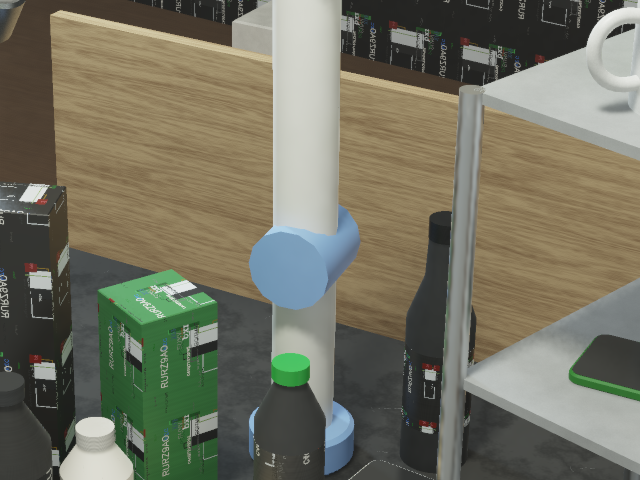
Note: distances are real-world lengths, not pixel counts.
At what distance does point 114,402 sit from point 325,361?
0.186 m

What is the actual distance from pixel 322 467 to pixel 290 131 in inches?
10.59

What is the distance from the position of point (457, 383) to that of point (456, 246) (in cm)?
10.7

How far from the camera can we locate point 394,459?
163.1cm

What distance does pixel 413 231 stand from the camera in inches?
76.57

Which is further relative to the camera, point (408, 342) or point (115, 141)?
point (115, 141)

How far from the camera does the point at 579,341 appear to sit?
53.76 inches

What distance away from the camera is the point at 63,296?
4.806ft

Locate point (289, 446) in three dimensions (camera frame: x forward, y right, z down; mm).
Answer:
(1443, -24, 161)

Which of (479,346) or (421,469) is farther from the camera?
(479,346)

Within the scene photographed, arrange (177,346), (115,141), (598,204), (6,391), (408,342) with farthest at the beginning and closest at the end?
(115,141) > (598,204) > (408,342) > (177,346) > (6,391)

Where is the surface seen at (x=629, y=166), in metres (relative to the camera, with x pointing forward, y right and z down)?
(1.793, 0.300, -0.071)

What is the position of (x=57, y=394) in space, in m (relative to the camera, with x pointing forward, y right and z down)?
(1.470, -0.208, 0.123)

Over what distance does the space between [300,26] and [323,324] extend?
26.6 cm

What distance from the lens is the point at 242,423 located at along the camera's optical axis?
1680mm

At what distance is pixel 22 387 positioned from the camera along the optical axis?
1383mm

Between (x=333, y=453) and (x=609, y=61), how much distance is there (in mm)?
481

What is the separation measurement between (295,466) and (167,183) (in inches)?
27.31

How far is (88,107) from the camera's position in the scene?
2099mm

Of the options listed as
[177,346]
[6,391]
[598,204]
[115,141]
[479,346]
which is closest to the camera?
[6,391]

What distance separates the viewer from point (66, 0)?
522.9 cm

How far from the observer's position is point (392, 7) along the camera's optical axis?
4755mm

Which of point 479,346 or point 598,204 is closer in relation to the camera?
point 598,204
